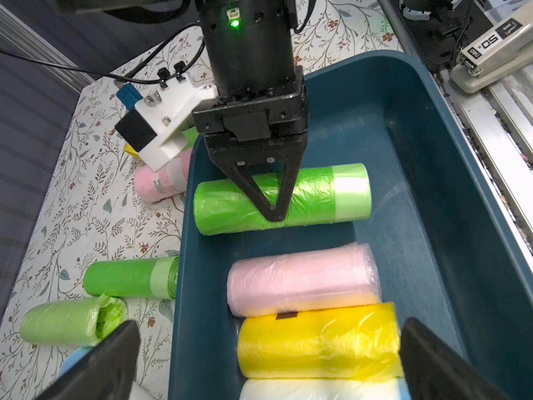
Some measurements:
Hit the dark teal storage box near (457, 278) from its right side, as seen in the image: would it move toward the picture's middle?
yes
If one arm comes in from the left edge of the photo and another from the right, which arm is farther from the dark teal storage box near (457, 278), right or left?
left
